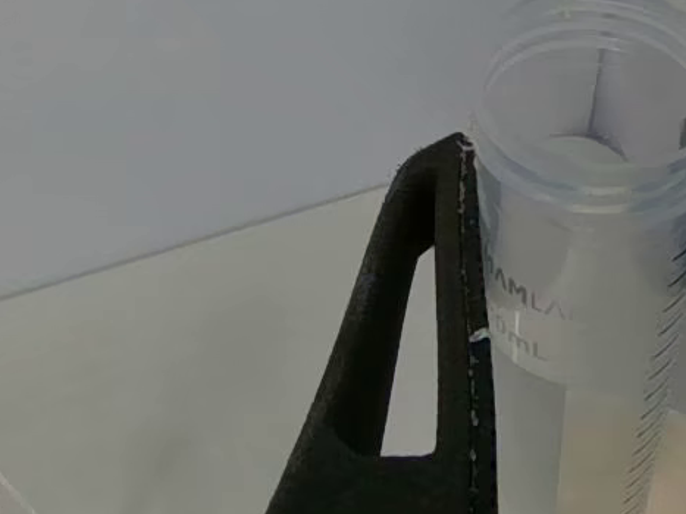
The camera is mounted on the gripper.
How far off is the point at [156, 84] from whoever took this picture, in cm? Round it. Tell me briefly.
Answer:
From the viewpoint of this photo, the point at [156, 84] is 27cm away.
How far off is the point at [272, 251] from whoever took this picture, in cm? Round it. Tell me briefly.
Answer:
From the viewpoint of this photo, the point at [272, 251] is 32cm away.
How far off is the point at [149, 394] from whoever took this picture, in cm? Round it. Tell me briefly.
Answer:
From the viewpoint of this photo, the point at [149, 394] is 30cm away.
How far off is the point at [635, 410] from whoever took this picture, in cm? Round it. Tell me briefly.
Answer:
From the viewpoint of this photo, the point at [635, 410] is 13cm away.
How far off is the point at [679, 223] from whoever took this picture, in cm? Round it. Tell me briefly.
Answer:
From the viewpoint of this photo, the point at [679, 223] is 11cm away.
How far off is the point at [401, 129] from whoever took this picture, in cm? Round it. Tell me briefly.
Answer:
From the viewpoint of this photo, the point at [401, 129] is 32cm away.
